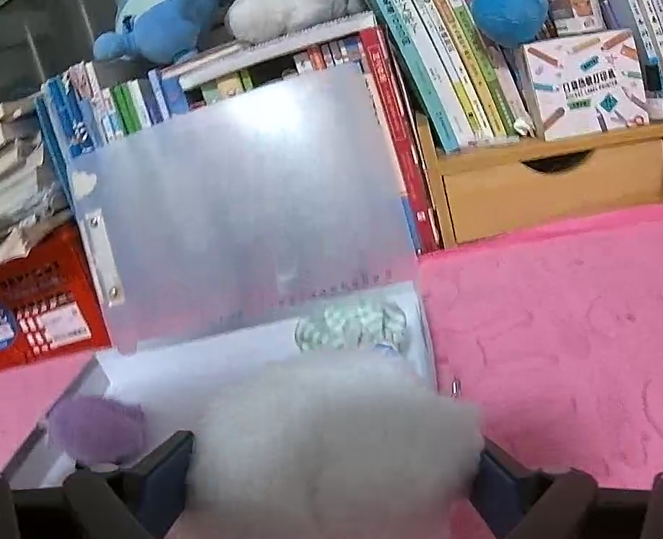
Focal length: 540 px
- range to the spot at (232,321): 0.451 meters
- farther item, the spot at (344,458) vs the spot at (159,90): the spot at (159,90)
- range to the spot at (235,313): 0.518 meters
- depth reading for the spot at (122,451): 0.334 meters
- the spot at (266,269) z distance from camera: 0.515 meters
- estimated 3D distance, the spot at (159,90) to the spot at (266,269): 0.217 meters
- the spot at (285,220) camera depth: 0.508 meters
